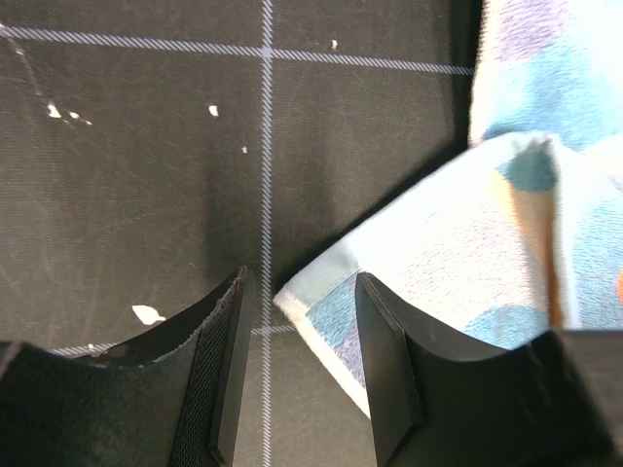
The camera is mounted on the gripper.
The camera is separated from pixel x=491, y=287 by seventeen centimetres.
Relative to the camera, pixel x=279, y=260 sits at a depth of sixteen centimetres.
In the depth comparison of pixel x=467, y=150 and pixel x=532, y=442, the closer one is pixel x=532, y=442.
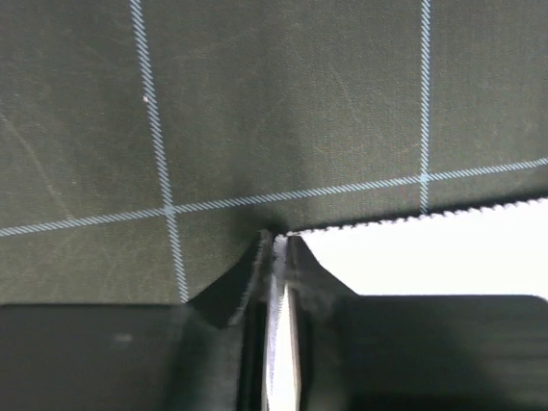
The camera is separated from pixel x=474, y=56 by fourteen centimetres.
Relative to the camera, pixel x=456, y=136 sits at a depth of fifteen centimetres.
